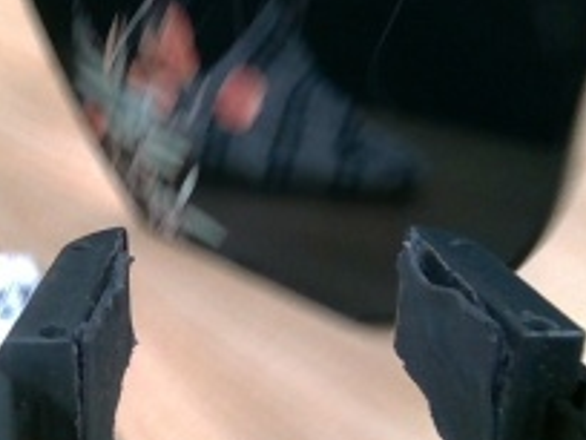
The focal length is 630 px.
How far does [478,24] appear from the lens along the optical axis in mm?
146

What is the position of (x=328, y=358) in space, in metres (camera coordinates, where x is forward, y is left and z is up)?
(0.223, -0.012, -0.049)

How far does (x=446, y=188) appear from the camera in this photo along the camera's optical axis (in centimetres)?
17.6

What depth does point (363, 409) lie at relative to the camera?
210 millimetres

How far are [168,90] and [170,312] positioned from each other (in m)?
0.084

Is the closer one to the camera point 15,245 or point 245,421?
point 245,421

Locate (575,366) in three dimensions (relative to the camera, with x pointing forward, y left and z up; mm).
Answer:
(75, -32, -17)

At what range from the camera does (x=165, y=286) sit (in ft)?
0.803

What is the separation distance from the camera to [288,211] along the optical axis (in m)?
0.212

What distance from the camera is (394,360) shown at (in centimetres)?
22.2

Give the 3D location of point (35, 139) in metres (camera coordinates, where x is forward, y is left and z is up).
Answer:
(0.305, 0.131, 0.041)

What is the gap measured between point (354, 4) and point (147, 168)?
0.114 metres

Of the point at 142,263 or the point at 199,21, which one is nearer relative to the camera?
the point at 199,21

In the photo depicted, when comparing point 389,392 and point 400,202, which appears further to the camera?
point 389,392

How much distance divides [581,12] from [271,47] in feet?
0.258

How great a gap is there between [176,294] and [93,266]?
0.158 meters

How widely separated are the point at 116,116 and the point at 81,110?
0.066 feet

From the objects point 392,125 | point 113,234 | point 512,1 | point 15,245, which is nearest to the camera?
point 113,234

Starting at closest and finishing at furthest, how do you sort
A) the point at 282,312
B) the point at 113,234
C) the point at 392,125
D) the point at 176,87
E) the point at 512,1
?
the point at 113,234, the point at 512,1, the point at 392,125, the point at 176,87, the point at 282,312

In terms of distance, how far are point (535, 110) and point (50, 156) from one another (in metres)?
0.227

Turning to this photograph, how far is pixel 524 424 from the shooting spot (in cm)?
7.6

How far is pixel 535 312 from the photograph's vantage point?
7.8 cm

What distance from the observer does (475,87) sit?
0.511 feet
